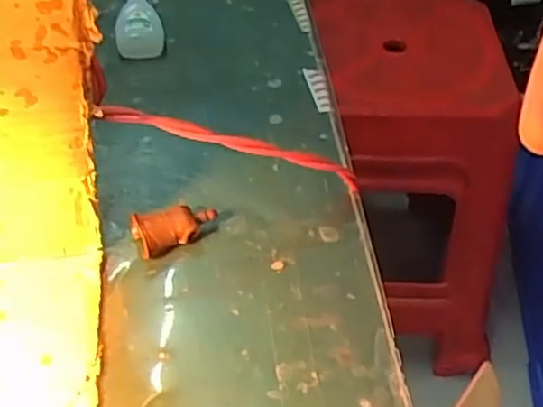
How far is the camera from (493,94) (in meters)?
0.875

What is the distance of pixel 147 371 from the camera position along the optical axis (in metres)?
0.356

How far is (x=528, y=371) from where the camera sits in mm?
1134

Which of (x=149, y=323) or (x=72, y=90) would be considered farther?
(x=149, y=323)

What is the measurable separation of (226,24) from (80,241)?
0.250 meters

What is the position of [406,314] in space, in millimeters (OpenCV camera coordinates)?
(198, 163, 1053)

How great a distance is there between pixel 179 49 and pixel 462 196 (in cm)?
51.4

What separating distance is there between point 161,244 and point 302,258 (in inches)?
3.20

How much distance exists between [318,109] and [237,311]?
0.185 meters

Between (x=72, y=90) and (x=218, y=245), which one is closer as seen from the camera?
(x=72, y=90)

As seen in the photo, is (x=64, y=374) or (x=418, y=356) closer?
(x=64, y=374)

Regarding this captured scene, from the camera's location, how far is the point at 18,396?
0.334m

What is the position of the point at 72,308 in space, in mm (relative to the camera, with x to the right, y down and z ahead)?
(-105, 55, 376)

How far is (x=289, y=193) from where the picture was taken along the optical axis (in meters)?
0.451

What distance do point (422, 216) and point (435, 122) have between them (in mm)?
570

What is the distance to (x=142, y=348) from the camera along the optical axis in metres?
0.366

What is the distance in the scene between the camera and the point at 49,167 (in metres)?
0.354

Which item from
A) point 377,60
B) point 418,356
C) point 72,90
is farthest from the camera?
point 418,356

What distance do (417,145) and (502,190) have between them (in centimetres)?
16.0

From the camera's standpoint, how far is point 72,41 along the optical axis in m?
0.298

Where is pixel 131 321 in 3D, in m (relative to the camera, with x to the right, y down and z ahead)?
(-0.075, 0.063, 0.379)

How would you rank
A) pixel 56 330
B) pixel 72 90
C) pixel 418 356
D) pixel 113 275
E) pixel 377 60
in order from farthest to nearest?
1. pixel 418 356
2. pixel 377 60
3. pixel 113 275
4. pixel 56 330
5. pixel 72 90

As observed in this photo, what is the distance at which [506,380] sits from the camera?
113.5 centimetres
